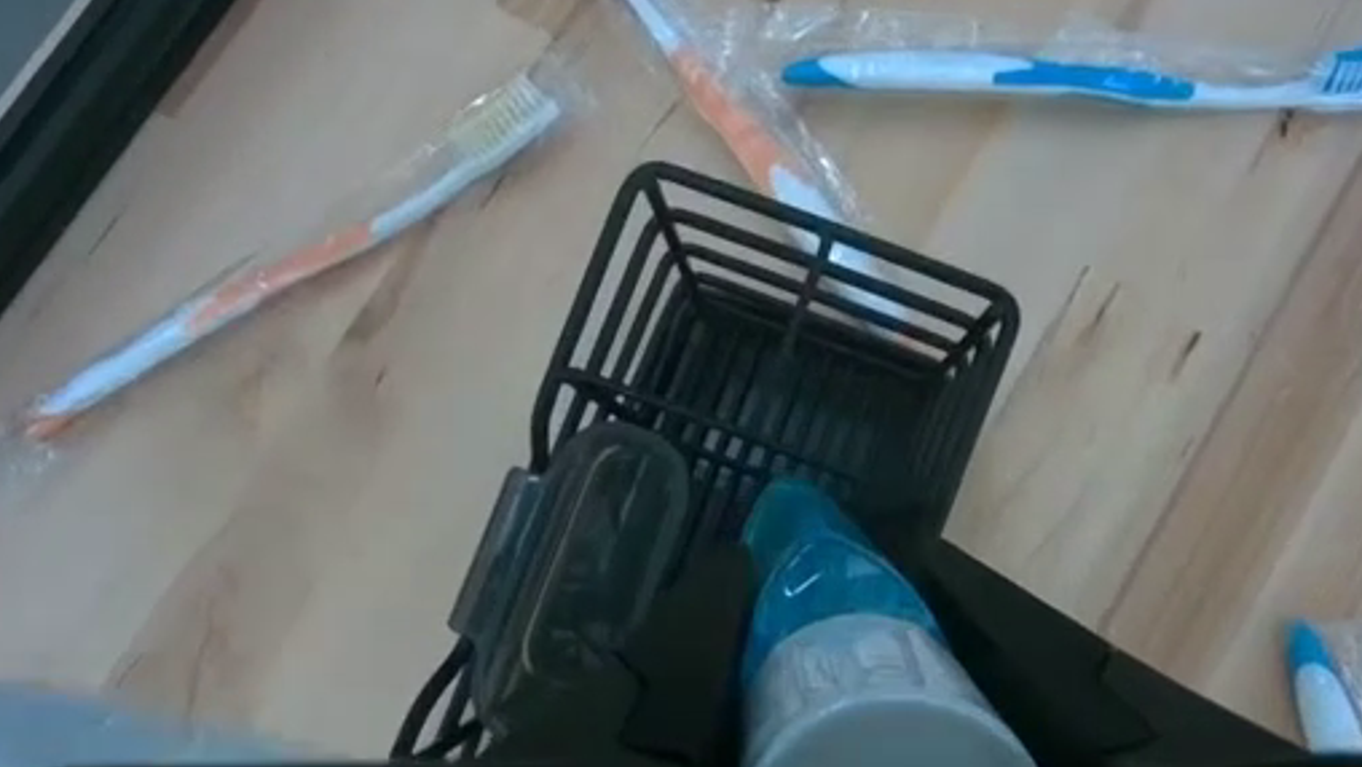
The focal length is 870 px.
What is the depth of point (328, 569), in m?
0.248
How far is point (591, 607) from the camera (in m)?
0.155
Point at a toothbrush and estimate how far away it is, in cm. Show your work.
Pixel: (513, 113)
Edge pixels: (34, 441), (545, 96)
Size in the image = sqrt((545 - 34)^2 + (441 - 96)^2) = 617 px
Physical size: about 18.2 cm
Depth = focal length * physical size / size in the image = 870 * 18.2 / 617 = 25.7 cm
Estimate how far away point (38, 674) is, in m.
0.247
